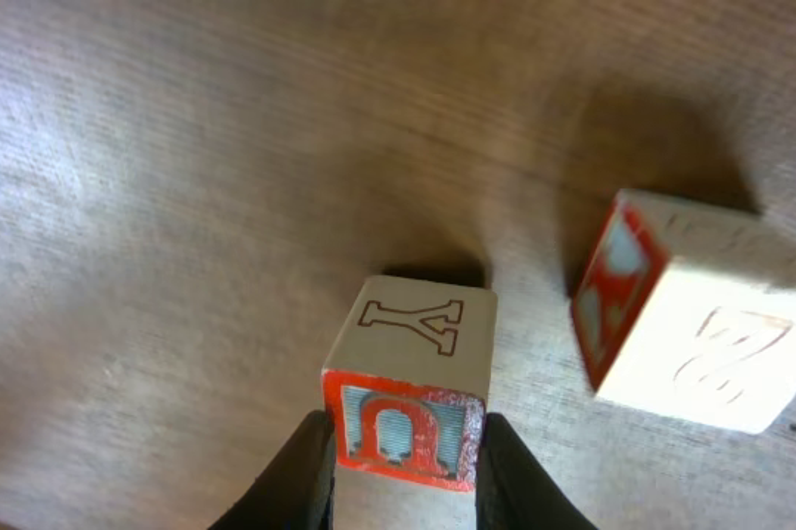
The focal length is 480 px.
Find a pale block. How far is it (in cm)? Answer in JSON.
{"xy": [714, 314], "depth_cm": 7.2}
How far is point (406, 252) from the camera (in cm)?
10.9
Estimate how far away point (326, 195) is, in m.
0.10
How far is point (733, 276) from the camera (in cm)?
6.9
